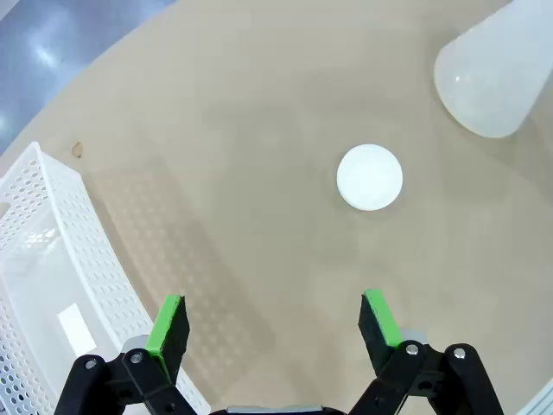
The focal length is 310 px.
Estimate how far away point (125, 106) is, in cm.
28.3
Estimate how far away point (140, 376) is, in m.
0.083
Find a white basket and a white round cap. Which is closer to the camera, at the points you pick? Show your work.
White basket: at (70, 303), depth ≈ 26.4 cm
White round cap: at (369, 176), depth ≈ 23.9 cm
Depths: 23.9 < 26.4
Closer: white round cap
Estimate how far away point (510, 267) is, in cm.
22.5
